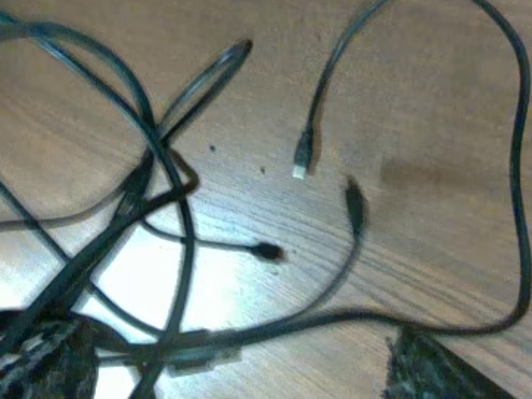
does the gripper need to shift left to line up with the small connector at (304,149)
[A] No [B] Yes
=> A
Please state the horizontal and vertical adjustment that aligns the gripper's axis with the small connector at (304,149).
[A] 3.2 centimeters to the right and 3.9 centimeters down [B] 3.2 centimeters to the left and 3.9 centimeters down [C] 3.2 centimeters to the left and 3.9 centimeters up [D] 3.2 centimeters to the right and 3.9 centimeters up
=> A
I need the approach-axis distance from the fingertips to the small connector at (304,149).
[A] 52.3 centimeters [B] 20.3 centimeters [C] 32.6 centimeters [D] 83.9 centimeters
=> B
